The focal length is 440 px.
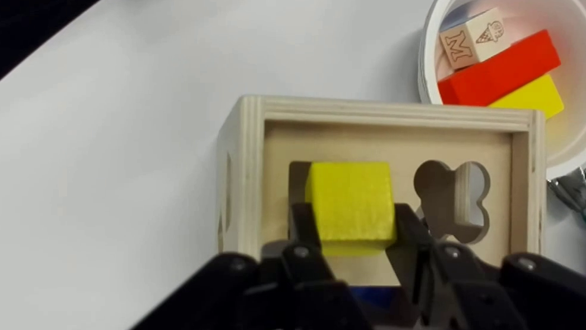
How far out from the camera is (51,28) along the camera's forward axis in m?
0.960

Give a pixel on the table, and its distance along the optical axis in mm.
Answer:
(88, 206), 285 mm

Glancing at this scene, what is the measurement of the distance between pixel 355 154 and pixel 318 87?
149mm

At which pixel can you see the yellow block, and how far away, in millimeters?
(351, 198), 159 millimeters

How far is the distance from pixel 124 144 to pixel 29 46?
843 millimetres

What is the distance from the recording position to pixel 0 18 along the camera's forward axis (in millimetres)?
937

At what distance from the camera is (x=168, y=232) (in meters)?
0.296

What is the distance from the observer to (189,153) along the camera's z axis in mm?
302

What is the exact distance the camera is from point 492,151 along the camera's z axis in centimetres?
20.0

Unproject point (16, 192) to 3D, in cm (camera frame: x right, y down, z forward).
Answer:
(-18.1, 1.8, 27.6)

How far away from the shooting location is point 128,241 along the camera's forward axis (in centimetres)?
29.0

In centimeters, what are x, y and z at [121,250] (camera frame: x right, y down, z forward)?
(-11.7, 5.8, 28.9)

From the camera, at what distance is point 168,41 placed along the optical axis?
0.302 m

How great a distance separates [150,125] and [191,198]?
5.8cm

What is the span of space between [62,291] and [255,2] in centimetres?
23.9

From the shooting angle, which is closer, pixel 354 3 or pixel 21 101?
pixel 21 101

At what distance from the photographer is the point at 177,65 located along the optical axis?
11.91 inches

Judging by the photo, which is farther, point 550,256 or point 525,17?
point 550,256

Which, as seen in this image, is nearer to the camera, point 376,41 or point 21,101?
point 21,101
